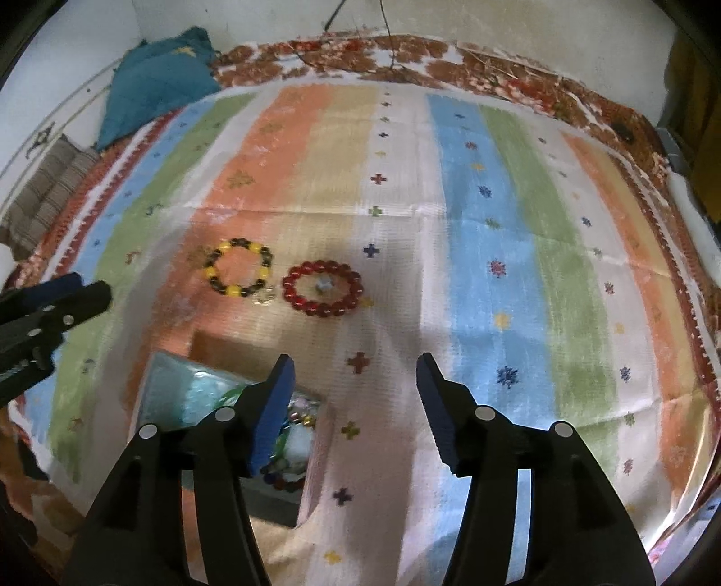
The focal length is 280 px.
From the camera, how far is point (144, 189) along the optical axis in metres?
0.353

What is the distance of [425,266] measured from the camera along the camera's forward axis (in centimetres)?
27.2

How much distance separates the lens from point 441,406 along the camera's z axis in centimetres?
8.6

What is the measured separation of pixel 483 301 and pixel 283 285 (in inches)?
7.83

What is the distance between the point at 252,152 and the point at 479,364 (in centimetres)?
42.3

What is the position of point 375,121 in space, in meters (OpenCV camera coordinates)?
(0.026, -0.292, 0.403)

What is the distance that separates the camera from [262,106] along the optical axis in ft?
1.476

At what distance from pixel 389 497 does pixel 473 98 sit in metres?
0.728

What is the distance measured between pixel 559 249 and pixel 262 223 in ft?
1.221

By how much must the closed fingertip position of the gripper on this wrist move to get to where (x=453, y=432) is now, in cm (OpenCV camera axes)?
(2.7, 0.5, -5.7)

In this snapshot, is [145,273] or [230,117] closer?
[145,273]

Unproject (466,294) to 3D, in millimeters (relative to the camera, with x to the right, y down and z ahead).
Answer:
(105, 0, 258)

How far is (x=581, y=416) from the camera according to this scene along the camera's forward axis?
0.193m

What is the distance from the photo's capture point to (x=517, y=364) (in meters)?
0.225

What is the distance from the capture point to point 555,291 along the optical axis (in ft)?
0.852

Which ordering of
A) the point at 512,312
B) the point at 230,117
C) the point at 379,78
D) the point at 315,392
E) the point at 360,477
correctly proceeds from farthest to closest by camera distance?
1. the point at 379,78
2. the point at 230,117
3. the point at 512,312
4. the point at 315,392
5. the point at 360,477

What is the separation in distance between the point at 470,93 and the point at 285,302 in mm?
640

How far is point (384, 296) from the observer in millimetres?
259

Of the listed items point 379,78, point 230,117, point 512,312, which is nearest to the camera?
point 512,312

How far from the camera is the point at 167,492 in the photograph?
0.045 metres

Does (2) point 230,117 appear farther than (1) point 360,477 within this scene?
Yes

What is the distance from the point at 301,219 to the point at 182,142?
383mm

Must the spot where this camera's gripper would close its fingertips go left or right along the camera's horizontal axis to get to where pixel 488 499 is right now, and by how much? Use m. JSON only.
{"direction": "right", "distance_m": 0.028}

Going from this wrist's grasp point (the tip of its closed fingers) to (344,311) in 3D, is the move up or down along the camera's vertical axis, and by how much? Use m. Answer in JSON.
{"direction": "up", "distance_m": 0.021}

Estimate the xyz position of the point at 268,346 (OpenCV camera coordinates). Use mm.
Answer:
(-82, 47, 238)

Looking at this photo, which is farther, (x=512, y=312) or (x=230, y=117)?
(x=230, y=117)

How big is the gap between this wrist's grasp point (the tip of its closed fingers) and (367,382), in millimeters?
100
